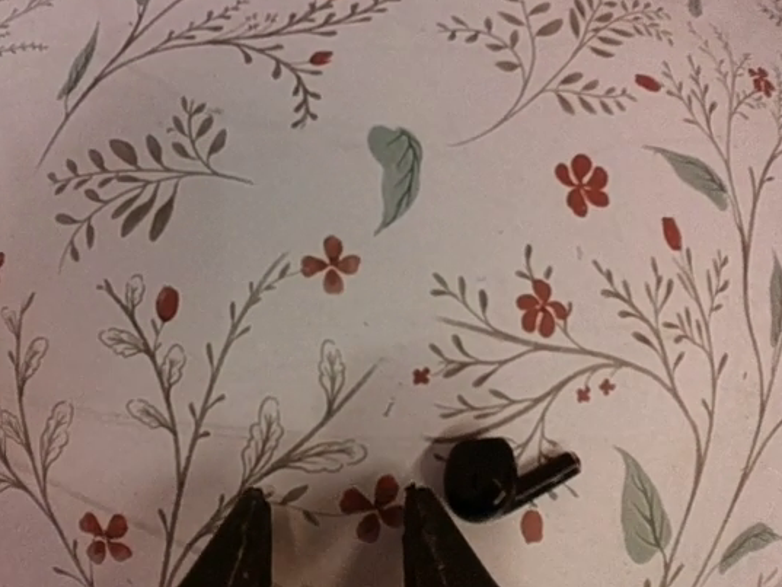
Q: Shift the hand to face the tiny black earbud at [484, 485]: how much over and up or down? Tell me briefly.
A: 30mm right and 5mm up.
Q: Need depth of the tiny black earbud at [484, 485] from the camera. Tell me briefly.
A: Around 91mm.
